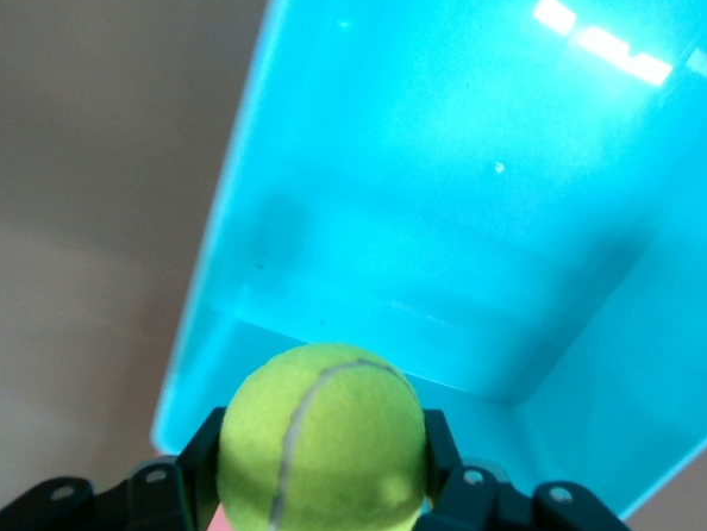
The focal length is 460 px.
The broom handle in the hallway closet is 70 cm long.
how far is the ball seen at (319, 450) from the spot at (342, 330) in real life 14.7 cm
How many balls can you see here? One
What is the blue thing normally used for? Holding or storing things
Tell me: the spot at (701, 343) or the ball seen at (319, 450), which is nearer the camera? The ball seen at (319, 450)
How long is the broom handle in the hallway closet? The broom handle is 70 cm long.
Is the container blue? Yes, the container is blue.
